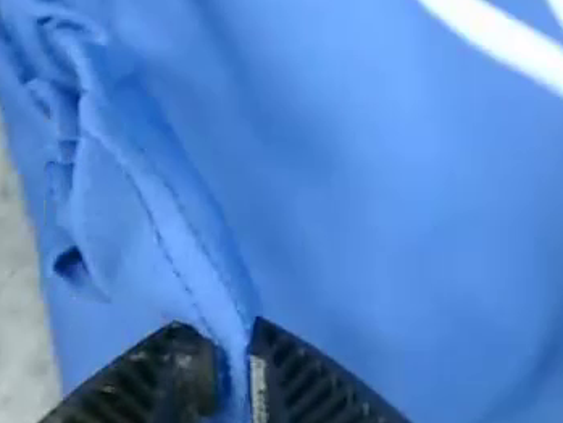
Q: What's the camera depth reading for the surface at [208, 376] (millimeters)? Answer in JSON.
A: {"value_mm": 122}
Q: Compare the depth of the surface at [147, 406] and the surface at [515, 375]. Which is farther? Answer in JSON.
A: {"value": "surface at [515, 375]"}
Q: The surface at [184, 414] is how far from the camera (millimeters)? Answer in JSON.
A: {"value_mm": 119}
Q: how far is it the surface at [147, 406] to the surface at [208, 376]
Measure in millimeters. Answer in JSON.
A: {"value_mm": 18}
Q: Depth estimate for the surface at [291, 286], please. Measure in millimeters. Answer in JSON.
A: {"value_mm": 151}
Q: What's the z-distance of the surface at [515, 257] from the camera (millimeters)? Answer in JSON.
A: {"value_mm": 145}
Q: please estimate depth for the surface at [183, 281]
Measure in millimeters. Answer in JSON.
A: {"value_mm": 131}
